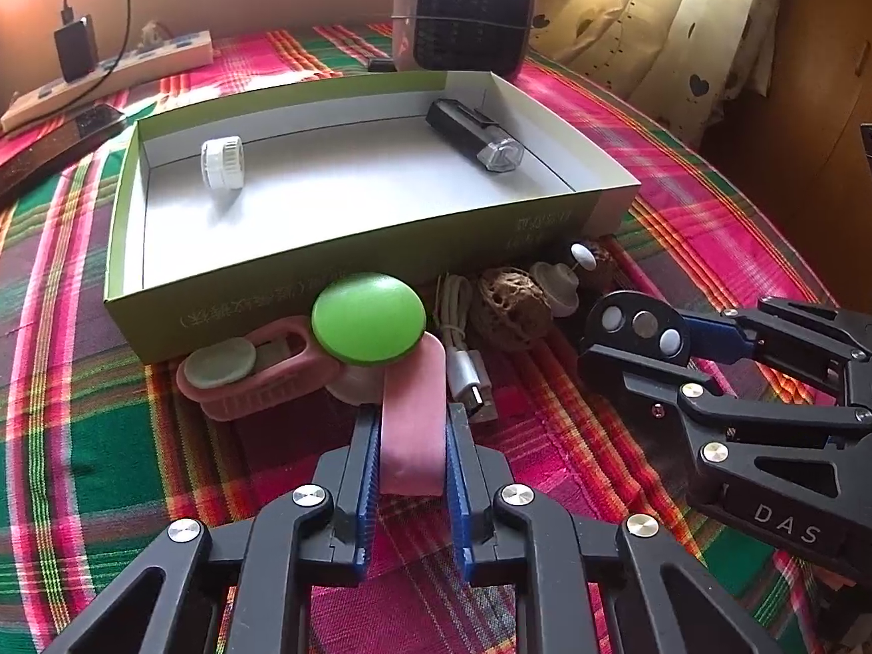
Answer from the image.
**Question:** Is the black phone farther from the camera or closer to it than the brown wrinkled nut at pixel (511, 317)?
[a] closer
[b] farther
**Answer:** b

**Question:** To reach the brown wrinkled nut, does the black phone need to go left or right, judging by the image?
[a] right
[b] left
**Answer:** a

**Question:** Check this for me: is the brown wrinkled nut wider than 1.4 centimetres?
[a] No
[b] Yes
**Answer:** b

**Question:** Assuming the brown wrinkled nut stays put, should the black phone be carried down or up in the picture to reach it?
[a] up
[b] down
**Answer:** b

